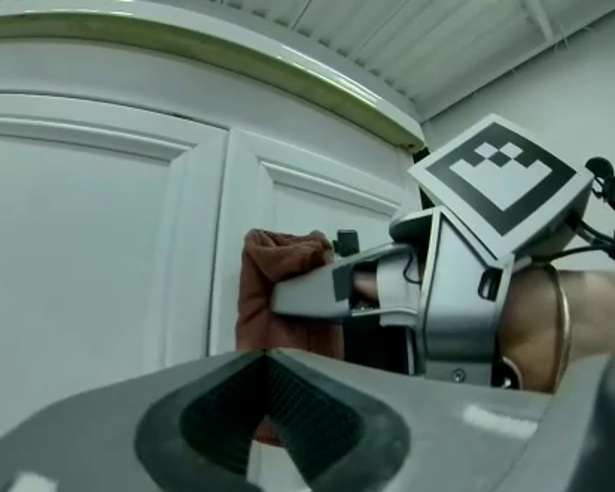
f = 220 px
Prompt: How much distance separates the camera from point (206, 114)? Use inches.
Response: I'd estimate 7.7 inches.

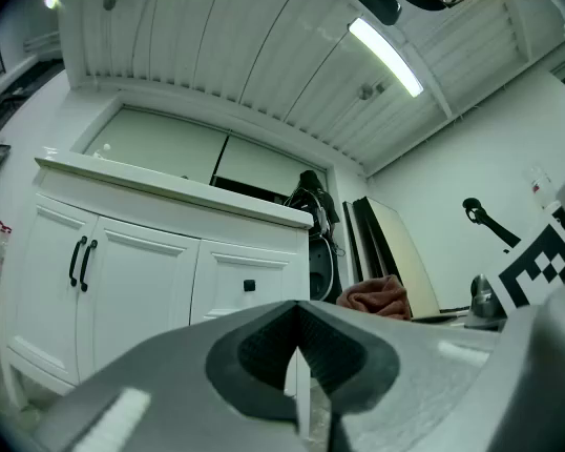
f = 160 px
Prompt: How much distance separates the camera from point (420, 203)? Use inches.
Response: I'd estimate 76.0 inches.

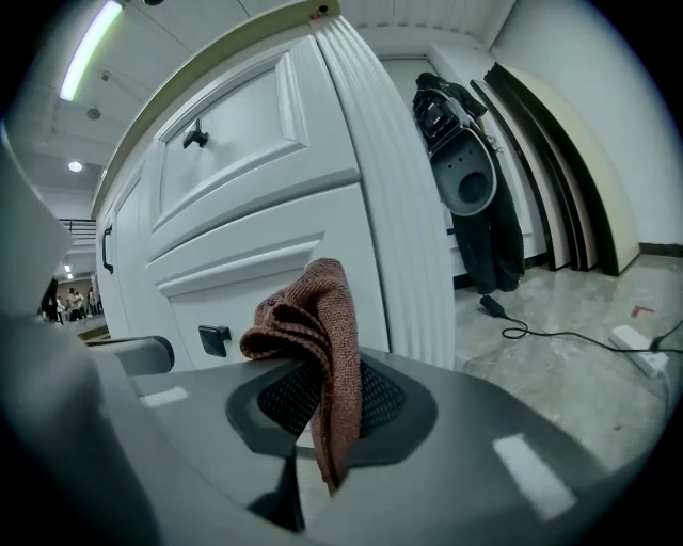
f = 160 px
Prompt: How much distance separates the camera from point (428, 275)? Use inches.
Response: I'd estimate 4.0 inches.

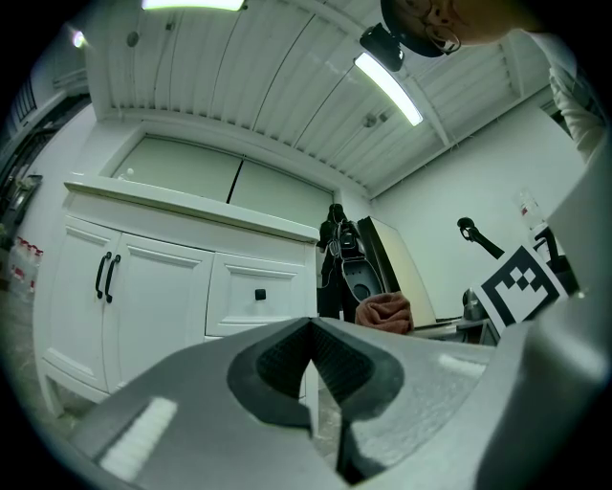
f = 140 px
Prompt: How much distance separates the camera from point (351, 153)? Use inches.
Response: I'd estimate 84.6 inches.

